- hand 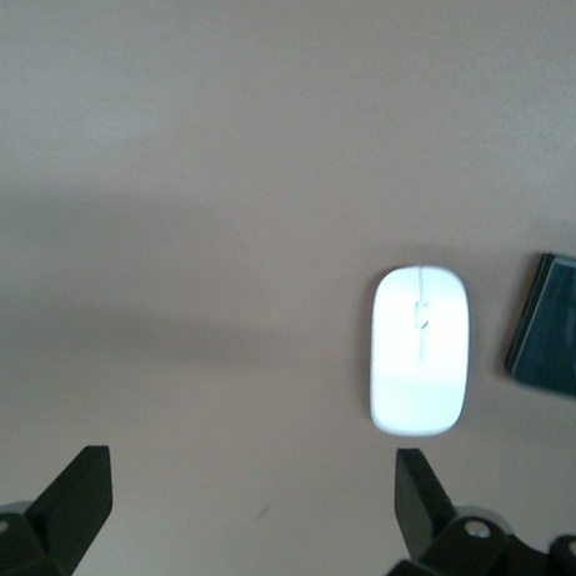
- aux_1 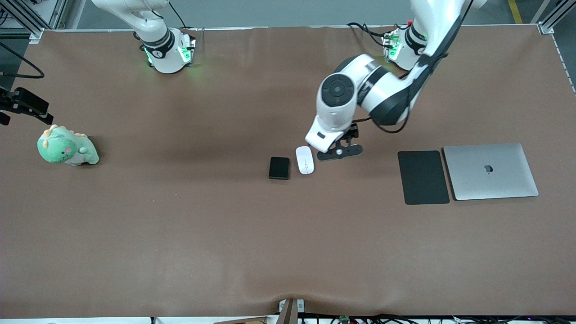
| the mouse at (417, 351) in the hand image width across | 58 millimeters |
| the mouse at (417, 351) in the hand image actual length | 108 millimeters |
